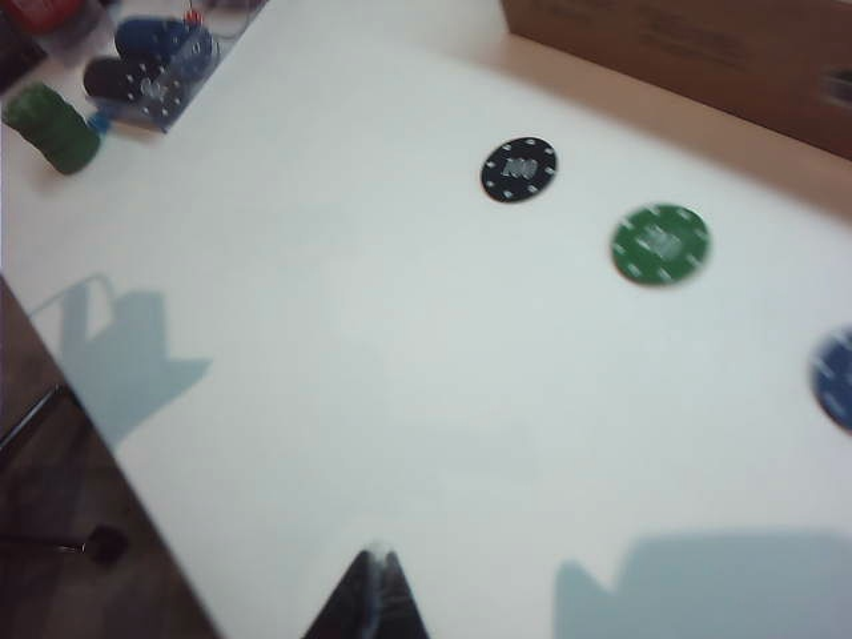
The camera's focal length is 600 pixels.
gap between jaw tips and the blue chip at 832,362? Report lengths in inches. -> Measured from the fingertips, the blue chip at 832,362 is 7.5 in away.
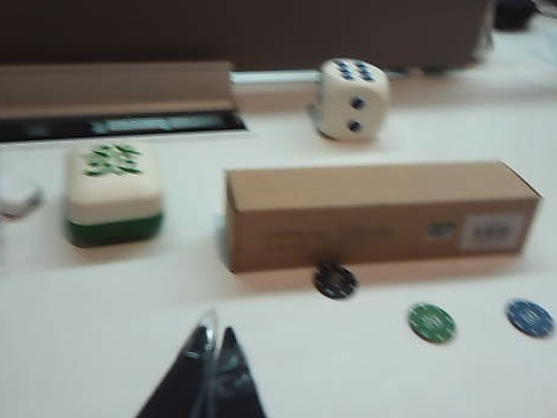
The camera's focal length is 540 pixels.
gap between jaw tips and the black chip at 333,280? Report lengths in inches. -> Measured from the fingertips, the black chip at 333,280 is 16.0 in away.
